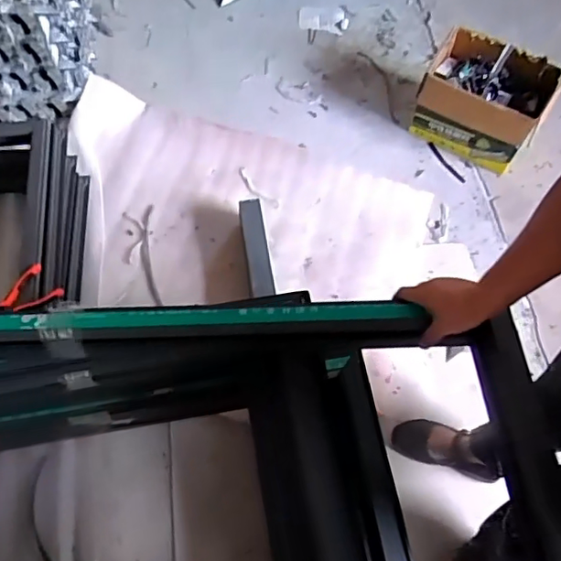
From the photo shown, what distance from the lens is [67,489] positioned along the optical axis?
1264 millimetres

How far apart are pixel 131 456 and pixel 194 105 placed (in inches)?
41.58

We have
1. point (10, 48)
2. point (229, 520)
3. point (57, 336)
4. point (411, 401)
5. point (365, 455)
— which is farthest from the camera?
point (10, 48)

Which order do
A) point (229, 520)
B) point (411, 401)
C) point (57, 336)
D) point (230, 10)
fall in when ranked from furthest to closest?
point (230, 10), point (411, 401), point (229, 520), point (57, 336)

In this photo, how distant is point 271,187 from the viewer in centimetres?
160.6

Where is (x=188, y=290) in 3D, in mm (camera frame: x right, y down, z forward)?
(-242, 26, 1448)

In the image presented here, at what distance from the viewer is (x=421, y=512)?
1.219 meters

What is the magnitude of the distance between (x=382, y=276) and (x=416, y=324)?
75.8 centimetres

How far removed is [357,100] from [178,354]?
49.18 inches

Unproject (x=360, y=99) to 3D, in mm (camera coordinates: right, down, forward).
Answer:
(256, -583, 1768)

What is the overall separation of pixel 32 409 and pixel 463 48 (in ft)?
4.851

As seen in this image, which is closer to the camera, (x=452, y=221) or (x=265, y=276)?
(x=265, y=276)

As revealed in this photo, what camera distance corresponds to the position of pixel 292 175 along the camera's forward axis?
5.344ft

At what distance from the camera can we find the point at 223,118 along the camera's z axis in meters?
1.710

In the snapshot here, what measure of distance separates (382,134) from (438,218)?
339mm

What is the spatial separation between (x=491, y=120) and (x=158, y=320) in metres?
1.201

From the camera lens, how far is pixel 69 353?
74.8cm

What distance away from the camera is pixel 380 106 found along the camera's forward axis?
1.751m

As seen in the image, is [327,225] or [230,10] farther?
[230,10]

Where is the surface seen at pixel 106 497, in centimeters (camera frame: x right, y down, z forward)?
(-39.8, 49.7, 126.7)

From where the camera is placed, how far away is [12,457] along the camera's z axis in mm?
1333

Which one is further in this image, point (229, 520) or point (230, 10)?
point (230, 10)

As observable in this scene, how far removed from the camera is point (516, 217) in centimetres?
155.2
